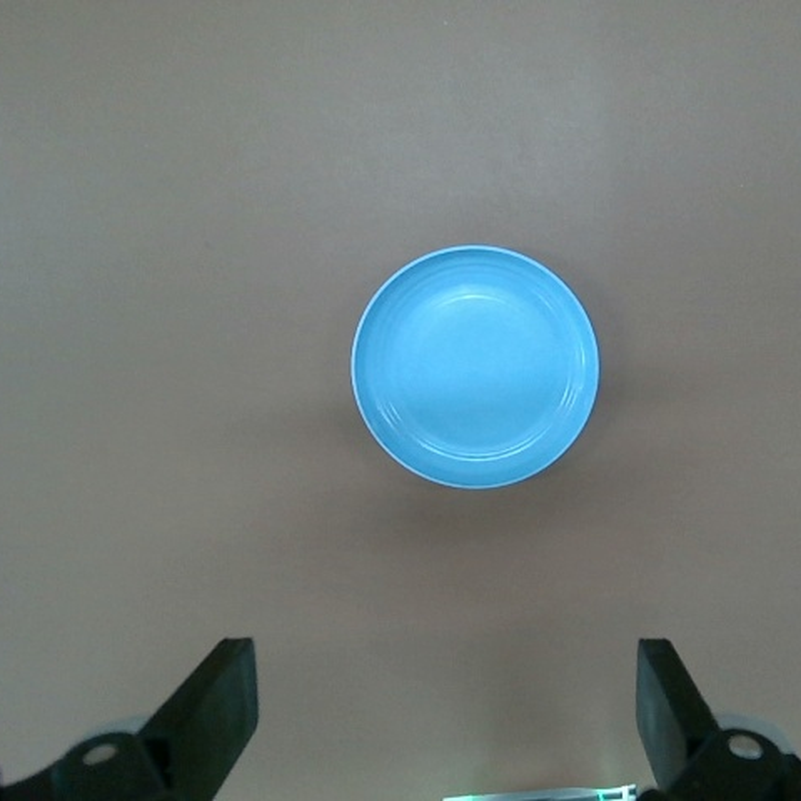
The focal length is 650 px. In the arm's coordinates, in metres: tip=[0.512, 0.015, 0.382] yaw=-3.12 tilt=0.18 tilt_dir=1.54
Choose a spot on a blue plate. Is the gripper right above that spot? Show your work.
Blue plate: pixel (474, 359)
Going straight down, the gripper lands at: (479, 360)
Error right in the picture ≈ -0.004 m
Error up in the picture ≈ 0.001 m
Picture right, in the arm's axes = (cos(yaw), sin(yaw)) = (cos(-3.12), sin(-3.12)) = (-1.000, -0.022)
Picture up, in the arm's axes = (-sin(yaw), cos(yaw)) = (0.022, -1.000)
Move = error right × picture right + error up × picture up = -0.004 × (-1.000, -0.022) + 0.001 × (0.022, -1.000) = (0.004, -0.001) m
Target = tip + move = (0.512, 0.015) + (0.004, -0.001) = (0.516, 0.014) m
Length of the move = √(0.004² + (-0.001)²) = 0.004 m
Lined up (within 0.02 m)? 0.004 < 0.02, so yes
